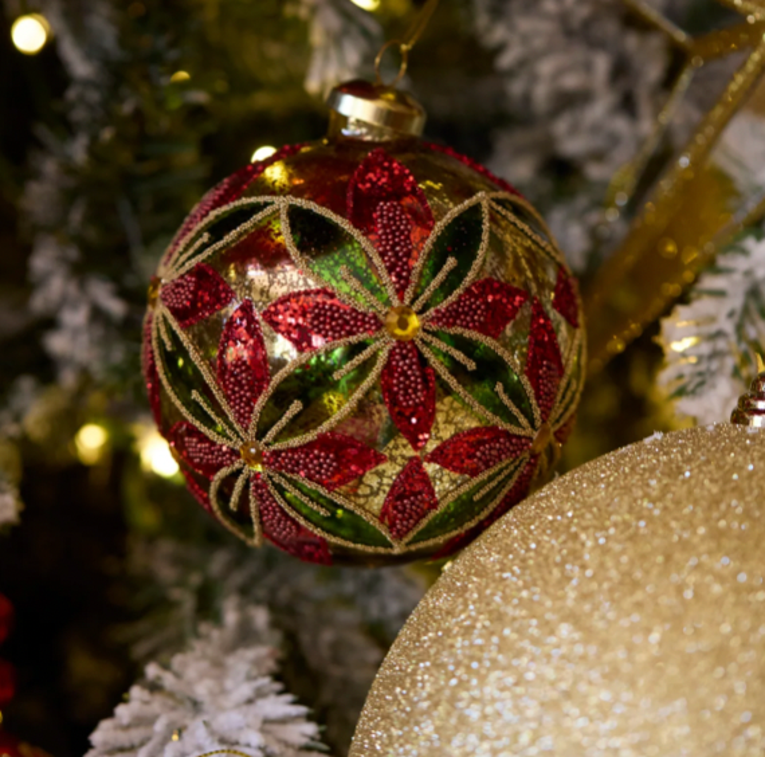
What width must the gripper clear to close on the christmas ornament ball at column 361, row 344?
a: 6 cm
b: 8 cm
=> b
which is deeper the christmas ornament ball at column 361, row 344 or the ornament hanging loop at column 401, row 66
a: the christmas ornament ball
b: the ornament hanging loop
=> b
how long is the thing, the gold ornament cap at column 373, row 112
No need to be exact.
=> 2 cm.
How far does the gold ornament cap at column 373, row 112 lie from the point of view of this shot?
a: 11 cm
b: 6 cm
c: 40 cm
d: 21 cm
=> d
